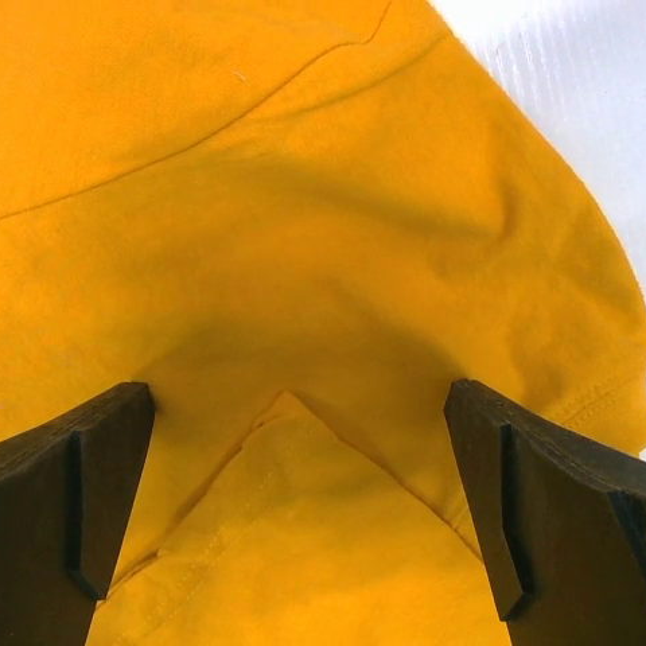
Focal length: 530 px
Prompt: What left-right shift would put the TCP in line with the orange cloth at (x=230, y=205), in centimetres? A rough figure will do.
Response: left 2 centimetres

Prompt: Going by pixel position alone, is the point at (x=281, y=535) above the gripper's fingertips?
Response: no

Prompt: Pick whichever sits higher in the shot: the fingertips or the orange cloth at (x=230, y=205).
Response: the orange cloth at (x=230, y=205)

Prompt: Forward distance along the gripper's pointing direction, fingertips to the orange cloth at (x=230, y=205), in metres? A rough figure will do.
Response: 0.04 metres

